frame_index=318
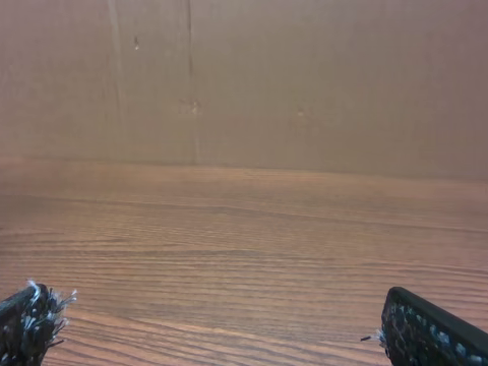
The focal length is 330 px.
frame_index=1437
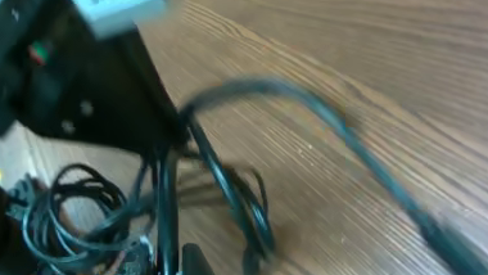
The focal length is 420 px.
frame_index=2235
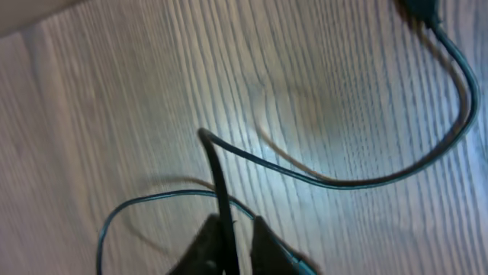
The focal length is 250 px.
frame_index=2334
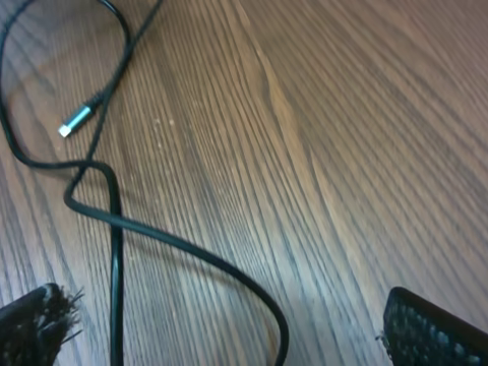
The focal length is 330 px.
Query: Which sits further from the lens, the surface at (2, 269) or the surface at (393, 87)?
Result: the surface at (393, 87)
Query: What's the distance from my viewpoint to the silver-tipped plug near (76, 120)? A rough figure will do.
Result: ~23 cm
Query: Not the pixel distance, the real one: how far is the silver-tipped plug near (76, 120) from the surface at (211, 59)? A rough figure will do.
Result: ~11 cm
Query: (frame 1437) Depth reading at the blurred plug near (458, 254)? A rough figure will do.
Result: ~33 cm
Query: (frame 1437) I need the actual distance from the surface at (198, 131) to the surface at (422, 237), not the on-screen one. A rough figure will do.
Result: ~21 cm
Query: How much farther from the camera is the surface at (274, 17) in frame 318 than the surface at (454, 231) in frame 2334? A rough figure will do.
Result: 32 cm
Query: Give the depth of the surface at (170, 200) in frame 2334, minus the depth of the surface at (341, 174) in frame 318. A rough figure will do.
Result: -40 cm
